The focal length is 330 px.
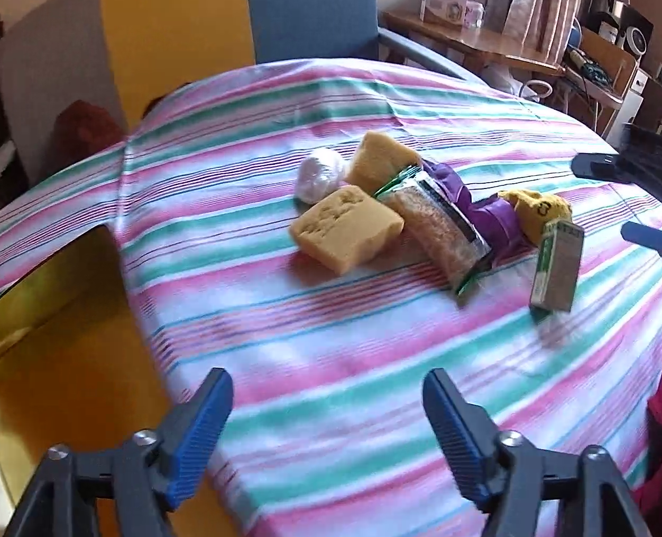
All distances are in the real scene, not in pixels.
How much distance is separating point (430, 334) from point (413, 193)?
0.367 ft

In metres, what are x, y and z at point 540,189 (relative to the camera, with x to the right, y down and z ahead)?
(0.257, -0.100, 0.332)

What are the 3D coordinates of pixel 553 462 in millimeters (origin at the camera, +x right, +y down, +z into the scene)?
(61, 51, 60)

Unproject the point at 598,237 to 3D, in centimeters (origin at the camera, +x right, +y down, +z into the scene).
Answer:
(32.1, -4.1, 29.2)

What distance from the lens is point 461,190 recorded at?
0.26 metres

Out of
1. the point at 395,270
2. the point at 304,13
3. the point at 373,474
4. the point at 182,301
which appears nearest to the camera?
the point at 373,474

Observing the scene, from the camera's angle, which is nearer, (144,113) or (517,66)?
(144,113)

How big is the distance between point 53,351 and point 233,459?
0.18 m

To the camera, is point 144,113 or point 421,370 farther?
point 144,113

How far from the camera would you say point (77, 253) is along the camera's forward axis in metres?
0.20

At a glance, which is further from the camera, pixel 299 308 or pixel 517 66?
pixel 517 66

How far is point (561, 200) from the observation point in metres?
0.23

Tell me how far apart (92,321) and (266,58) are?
0.79 m

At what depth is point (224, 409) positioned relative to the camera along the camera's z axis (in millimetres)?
102

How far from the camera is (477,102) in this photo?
17.90 inches

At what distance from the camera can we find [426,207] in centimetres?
24.6

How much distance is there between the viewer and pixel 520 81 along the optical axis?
0.86 m

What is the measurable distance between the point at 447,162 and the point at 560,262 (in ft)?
0.61

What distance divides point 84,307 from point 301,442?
0.21m

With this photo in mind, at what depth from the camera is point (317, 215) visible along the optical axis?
0.24 meters

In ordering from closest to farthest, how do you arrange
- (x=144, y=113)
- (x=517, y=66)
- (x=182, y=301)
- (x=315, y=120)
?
(x=182, y=301) < (x=315, y=120) < (x=144, y=113) < (x=517, y=66)

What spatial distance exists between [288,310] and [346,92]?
29.7 centimetres

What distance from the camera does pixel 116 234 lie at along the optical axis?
26.7 centimetres
